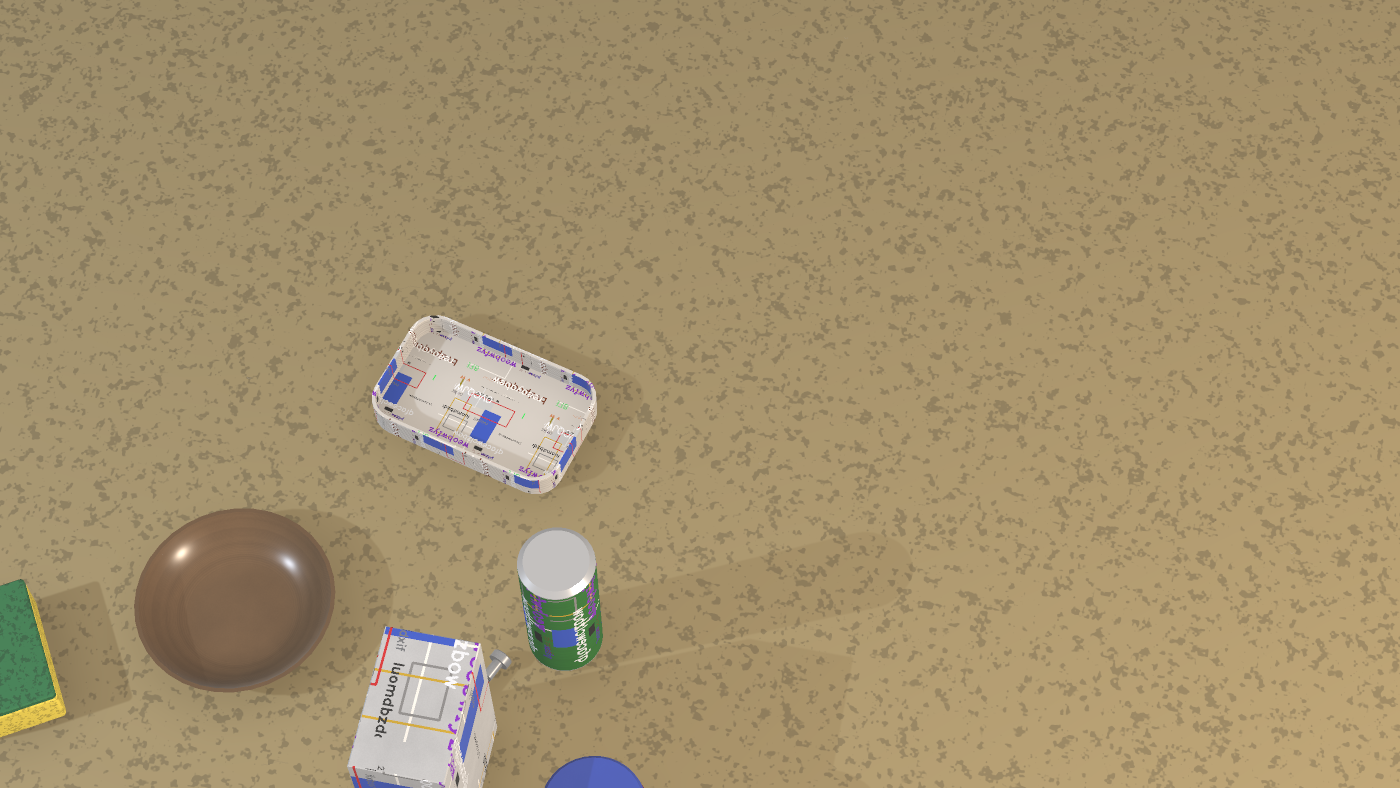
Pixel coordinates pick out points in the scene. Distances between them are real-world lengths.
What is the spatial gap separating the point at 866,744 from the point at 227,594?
470mm

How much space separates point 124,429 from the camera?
1.958 meters

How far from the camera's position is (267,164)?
2069 mm

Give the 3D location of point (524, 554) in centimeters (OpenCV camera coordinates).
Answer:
(-11.8, 10.8, 176.1)

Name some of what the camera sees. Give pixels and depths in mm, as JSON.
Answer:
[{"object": "tray", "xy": [485, 404], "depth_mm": 1963}, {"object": "bowl", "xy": [234, 600], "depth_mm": 1888}]

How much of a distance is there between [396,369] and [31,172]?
13.76 inches

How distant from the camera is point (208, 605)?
6.188ft

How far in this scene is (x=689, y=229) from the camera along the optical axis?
2039 millimetres

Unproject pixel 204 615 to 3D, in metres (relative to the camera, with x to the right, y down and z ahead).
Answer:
(-0.355, 0.159, 1.882)

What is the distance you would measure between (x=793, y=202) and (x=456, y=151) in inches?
10.61

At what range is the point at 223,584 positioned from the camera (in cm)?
189.4

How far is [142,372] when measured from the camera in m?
1.981

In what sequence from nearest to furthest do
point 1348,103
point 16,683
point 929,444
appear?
point 16,683, point 929,444, point 1348,103

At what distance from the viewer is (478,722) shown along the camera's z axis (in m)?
1.759

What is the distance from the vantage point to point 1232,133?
81.83 inches

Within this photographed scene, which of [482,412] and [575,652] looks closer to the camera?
[575,652]

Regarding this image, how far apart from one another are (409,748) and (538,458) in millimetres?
326

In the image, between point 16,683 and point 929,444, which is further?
point 929,444
